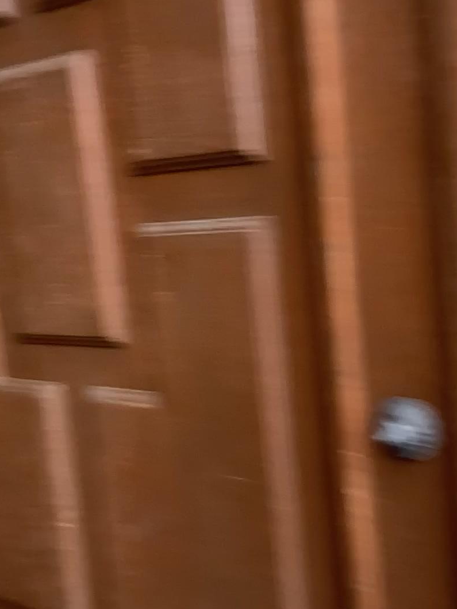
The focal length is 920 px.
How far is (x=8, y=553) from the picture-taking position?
1458 mm

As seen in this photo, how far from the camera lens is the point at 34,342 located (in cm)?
134

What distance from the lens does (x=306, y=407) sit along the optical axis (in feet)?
3.36

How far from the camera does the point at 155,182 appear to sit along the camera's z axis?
113 cm

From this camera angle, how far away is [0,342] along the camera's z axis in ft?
4.55

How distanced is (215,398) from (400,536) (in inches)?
11.0

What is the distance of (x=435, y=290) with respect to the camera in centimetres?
88

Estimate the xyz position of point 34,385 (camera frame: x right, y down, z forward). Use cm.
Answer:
(-28, 12, 135)

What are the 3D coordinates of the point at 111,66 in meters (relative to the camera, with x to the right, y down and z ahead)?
(-0.14, -0.29, 1.14)

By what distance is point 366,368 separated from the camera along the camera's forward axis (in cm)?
94

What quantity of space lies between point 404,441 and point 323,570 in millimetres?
221

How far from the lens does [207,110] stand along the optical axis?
1.04 metres

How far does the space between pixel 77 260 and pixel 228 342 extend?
0.28 m

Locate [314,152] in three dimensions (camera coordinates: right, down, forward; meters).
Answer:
(0.09, -0.16, 0.95)

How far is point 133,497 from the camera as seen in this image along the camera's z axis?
1.23m
